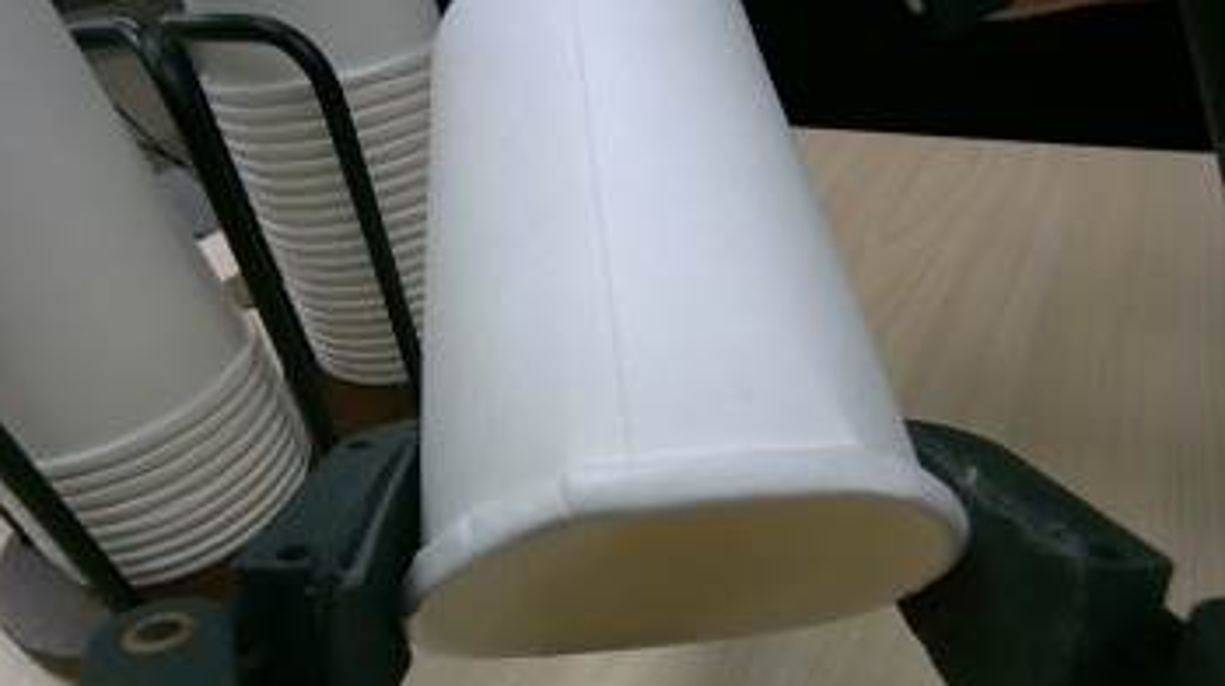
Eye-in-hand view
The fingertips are 79 millimetres off the table.
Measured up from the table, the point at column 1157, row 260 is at 0 millimetres.
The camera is 156 millimetres above the table.
